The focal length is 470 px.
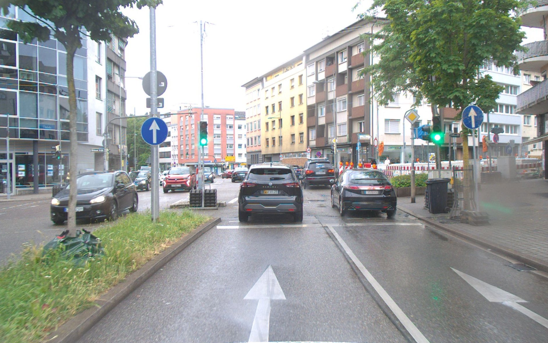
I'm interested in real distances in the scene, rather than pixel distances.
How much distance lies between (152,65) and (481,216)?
28.9 feet

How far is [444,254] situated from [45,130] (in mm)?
30472

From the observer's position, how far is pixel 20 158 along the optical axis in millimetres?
36468

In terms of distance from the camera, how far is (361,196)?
14.2 metres

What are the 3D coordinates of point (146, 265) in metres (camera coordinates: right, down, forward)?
(-1.81, 1.28, 6.70)

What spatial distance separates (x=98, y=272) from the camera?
578 centimetres

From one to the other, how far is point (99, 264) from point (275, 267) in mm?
2564

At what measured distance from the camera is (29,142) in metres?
32.3

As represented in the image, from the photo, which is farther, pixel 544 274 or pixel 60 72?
pixel 60 72

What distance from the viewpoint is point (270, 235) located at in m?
10.7

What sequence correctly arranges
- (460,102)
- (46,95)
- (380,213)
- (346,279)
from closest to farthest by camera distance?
(346,279)
(460,102)
(380,213)
(46,95)

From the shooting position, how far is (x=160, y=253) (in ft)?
25.0

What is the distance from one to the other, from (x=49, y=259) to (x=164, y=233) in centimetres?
367

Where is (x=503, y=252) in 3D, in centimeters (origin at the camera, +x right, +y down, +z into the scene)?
(433, 145, 876)

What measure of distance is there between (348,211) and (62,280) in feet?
33.0

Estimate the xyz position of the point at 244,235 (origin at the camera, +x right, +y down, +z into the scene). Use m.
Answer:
(-0.66, 1.37, 10.49)

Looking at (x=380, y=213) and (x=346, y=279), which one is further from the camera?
(x=380, y=213)

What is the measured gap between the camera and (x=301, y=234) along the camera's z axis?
1075cm

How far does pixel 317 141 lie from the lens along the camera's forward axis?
6449 cm

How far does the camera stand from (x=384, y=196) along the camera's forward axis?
1407cm

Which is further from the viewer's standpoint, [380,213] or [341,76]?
[341,76]

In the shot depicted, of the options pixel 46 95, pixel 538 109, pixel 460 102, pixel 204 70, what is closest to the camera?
pixel 460 102

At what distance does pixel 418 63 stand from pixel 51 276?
37.4 feet
